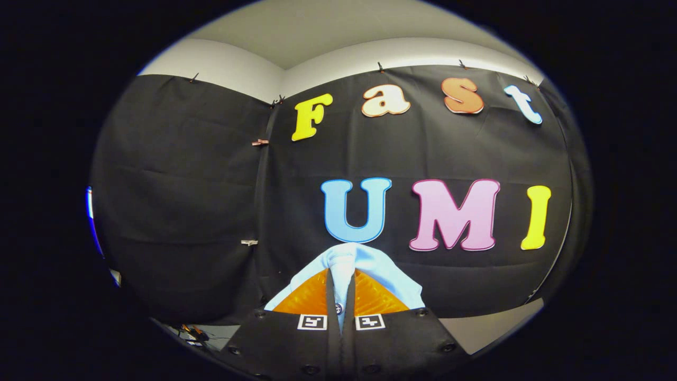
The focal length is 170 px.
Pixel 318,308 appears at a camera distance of 7.7 centimeters.
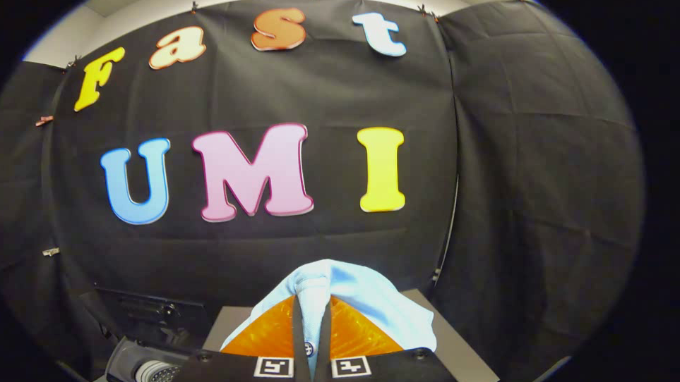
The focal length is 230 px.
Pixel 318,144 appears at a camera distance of 68.6 centimeters.
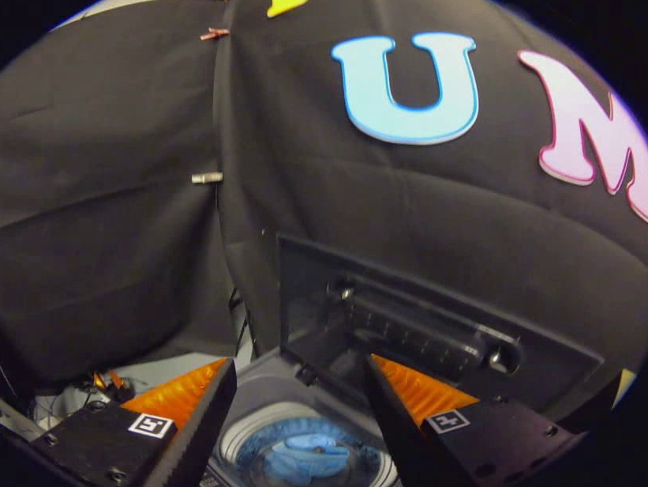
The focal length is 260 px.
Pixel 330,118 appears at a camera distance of 53.2 centimeters.
